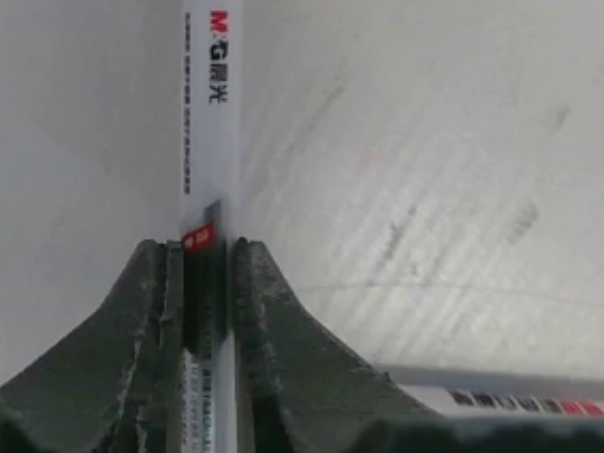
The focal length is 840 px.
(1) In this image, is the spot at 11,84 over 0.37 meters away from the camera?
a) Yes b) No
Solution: b
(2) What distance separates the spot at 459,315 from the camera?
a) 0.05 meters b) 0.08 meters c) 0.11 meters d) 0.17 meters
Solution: d
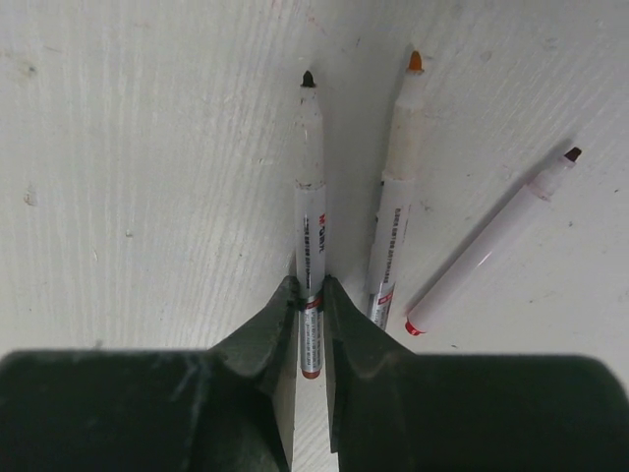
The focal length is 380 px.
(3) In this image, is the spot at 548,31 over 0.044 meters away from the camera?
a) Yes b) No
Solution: a
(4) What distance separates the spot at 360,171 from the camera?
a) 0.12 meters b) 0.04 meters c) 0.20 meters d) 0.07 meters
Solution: a
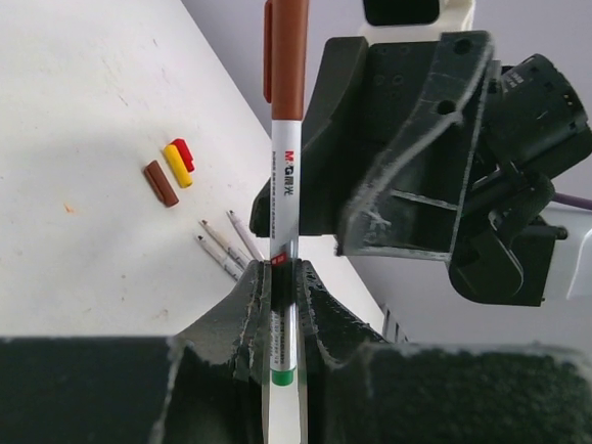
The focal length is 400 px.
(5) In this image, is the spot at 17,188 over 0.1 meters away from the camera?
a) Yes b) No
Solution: a
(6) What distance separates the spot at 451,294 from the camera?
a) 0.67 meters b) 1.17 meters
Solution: a
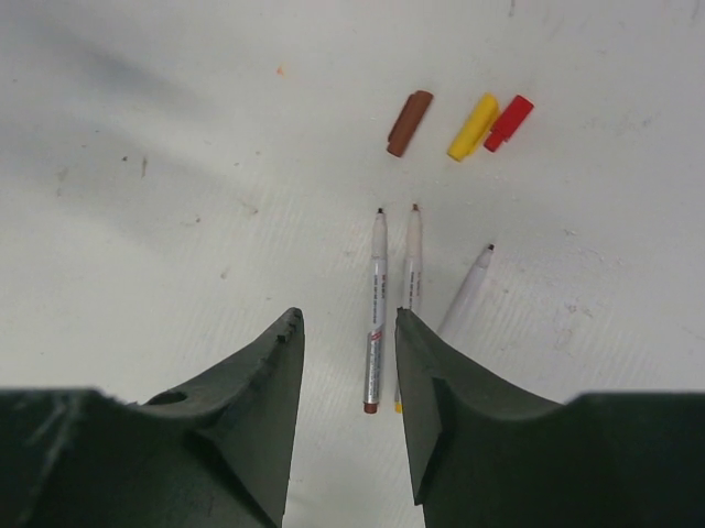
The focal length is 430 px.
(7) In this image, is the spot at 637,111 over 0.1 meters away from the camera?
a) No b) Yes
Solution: b
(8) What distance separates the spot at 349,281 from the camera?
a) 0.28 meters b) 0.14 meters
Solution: a
